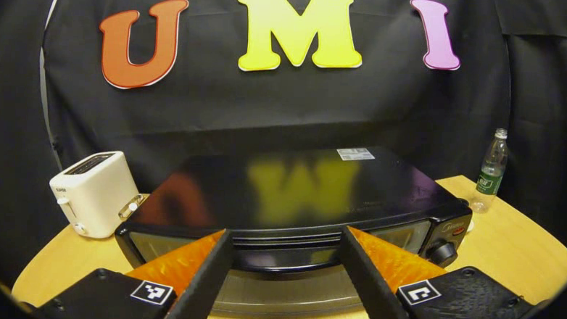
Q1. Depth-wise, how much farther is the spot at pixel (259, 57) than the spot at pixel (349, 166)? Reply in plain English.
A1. 9.7 inches farther.

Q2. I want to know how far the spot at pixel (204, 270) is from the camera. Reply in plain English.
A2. About 3.8 inches from the camera.

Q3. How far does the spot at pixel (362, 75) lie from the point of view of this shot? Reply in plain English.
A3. The depth is 20.6 inches.

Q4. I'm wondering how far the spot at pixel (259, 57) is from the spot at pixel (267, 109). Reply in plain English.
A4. I get 5.7 inches.

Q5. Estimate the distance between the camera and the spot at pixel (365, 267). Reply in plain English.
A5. Close to 3.8 inches.

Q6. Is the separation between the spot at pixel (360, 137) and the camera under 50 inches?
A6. Yes.

